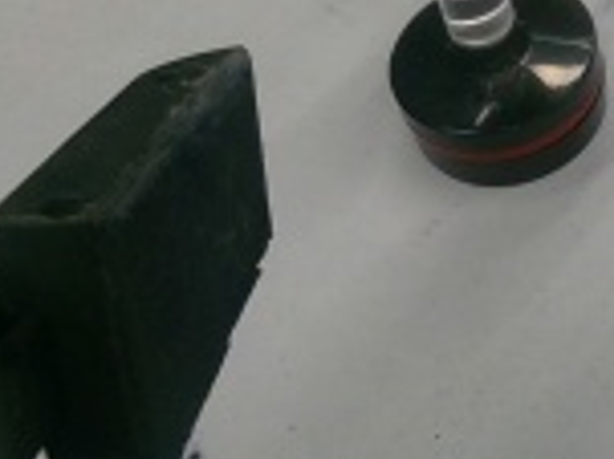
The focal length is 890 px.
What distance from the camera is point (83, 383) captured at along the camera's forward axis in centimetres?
8.3

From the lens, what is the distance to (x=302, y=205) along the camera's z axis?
23.7 cm

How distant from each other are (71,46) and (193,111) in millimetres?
225

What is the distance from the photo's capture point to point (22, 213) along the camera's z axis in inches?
3.14

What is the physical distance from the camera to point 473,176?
0.22 m

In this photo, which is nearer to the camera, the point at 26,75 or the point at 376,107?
the point at 376,107

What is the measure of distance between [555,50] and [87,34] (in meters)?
0.17

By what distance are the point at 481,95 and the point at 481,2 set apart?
0.90 inches

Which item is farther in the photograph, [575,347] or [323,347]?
[323,347]

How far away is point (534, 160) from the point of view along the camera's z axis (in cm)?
20.7

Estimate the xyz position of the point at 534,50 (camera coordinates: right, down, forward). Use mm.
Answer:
(54, -43, 204)

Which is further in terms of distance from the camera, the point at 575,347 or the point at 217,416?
the point at 217,416

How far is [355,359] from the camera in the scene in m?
0.21

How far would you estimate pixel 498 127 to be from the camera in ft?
0.66

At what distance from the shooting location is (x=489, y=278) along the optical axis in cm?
20.6

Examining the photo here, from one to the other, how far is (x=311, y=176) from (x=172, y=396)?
155 millimetres

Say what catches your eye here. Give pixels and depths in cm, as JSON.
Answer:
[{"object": "stamp", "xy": [485, 42], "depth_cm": 20.0}]

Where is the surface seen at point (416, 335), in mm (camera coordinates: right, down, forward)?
(26, 24, 206)
